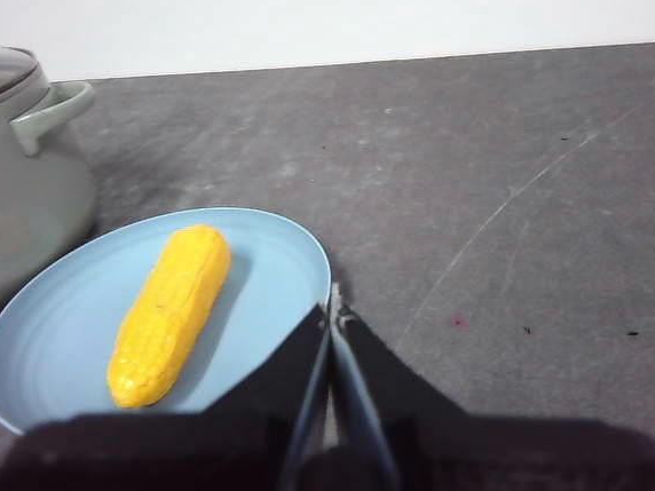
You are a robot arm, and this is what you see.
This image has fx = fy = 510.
the corn width across (centimetres) = 4
depth reading for the light-blue plate (centimetres) = 31
range the corn near (166, 318) to the light-blue plate near (46, 350) (centimetres) = 9
